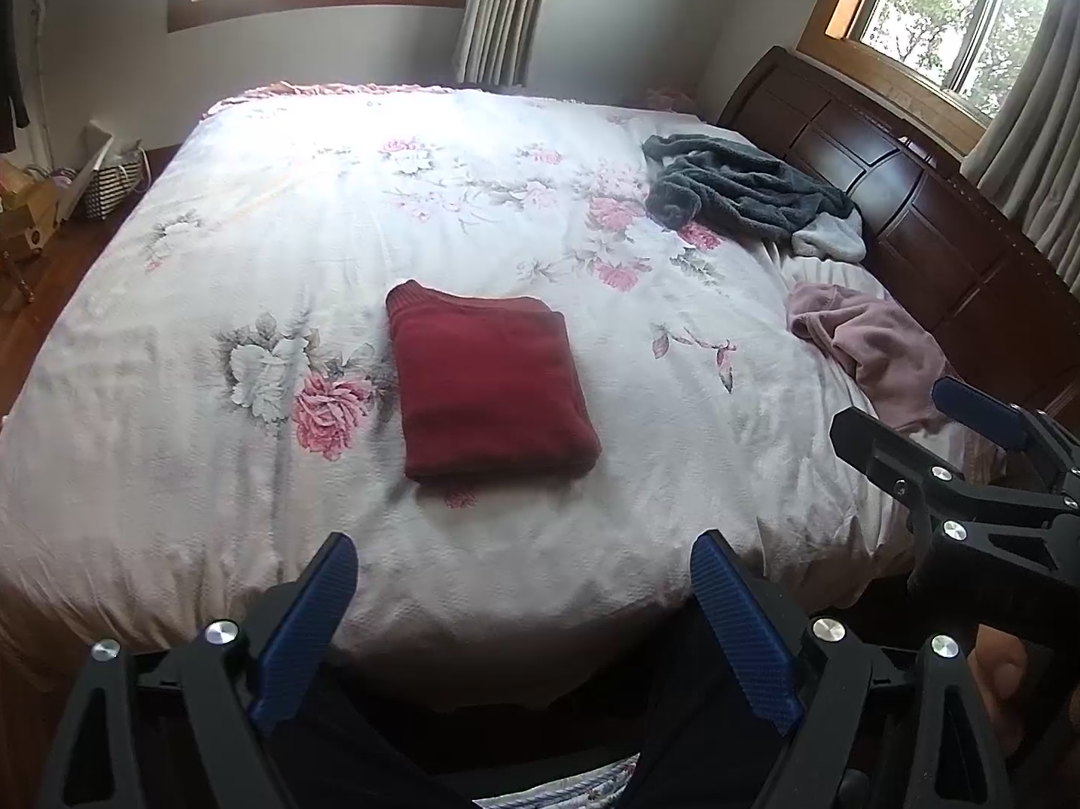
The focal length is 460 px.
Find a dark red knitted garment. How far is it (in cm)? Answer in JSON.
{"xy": [487, 380], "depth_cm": 54.9}
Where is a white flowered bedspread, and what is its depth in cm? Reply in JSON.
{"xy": [203, 417], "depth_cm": 47.4}
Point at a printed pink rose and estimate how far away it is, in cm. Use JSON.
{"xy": [328, 410], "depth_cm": 52.7}
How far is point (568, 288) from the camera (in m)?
0.776
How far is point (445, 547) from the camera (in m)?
0.467
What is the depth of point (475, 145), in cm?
109.2
